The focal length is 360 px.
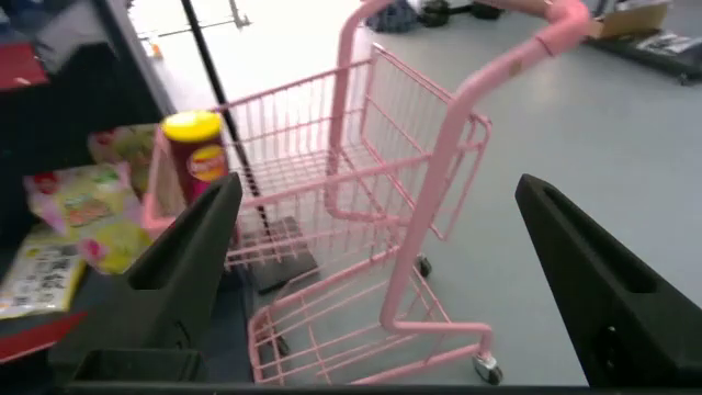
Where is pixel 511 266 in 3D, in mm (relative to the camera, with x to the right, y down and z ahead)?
(552, 222, 1232)

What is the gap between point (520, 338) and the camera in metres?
1.047

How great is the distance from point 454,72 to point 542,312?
185.8 centimetres

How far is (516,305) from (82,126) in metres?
1.223

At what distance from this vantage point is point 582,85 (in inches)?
86.14

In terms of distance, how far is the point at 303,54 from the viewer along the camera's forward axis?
9.651ft

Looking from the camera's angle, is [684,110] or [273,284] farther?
[684,110]

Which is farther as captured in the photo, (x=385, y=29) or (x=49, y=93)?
(x=385, y=29)

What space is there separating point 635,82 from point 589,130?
0.689 m

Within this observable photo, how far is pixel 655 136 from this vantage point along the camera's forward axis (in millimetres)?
1728

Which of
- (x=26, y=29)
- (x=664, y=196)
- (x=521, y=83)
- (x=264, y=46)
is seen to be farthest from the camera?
(x=264, y=46)

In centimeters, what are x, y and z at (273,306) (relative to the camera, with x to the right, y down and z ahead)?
(-21.9, 30.5, 104.5)

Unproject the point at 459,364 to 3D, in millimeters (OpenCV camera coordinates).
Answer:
(301, 451, 997)

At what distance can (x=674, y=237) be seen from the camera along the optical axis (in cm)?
128.3

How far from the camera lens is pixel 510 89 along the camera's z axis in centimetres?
222.6

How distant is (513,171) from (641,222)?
490mm

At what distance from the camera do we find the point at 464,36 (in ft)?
9.901

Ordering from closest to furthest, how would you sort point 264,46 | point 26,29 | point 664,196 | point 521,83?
point 26,29 < point 664,196 < point 521,83 < point 264,46

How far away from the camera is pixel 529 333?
41.58 inches

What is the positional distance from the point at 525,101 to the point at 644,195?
87.7 centimetres

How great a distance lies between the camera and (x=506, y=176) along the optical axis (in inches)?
62.81

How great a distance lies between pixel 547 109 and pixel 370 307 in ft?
5.295

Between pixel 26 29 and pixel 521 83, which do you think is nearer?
pixel 26 29
